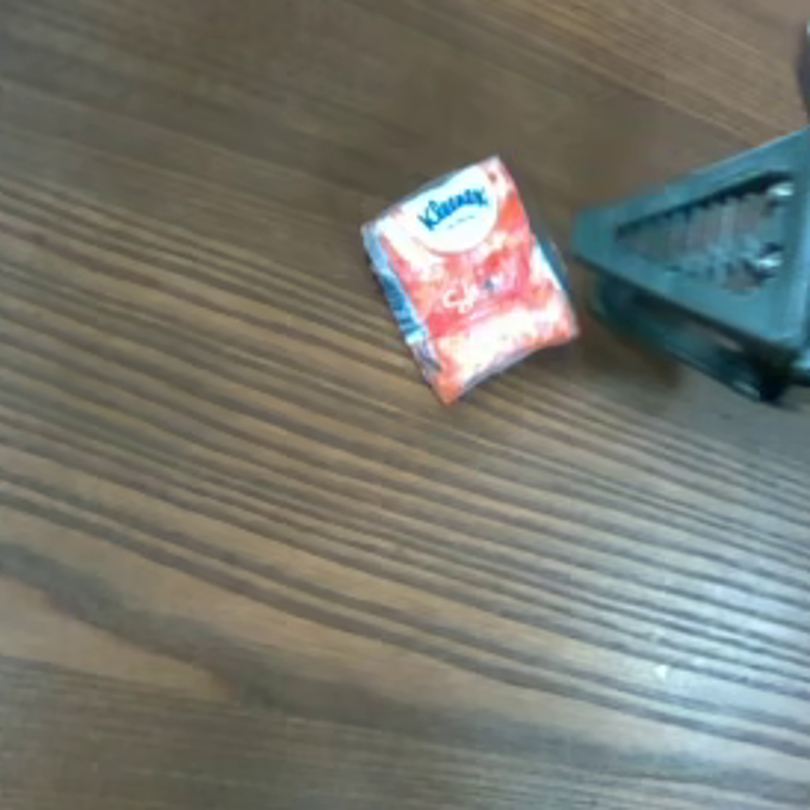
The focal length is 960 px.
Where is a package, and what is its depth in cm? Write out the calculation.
Pixel: (471, 270)
Edges: (423, 188), (515, 363)
Span in pixels = √((515 − 423)² + (363 − 188)²) = 198 px
True span ≈ 6.8 cm
Distance = focal length × true span / span in pixels = 960 × 6.8 / 198 = 33.0 cm
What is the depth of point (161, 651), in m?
0.325
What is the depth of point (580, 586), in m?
0.375
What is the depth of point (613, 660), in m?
0.379
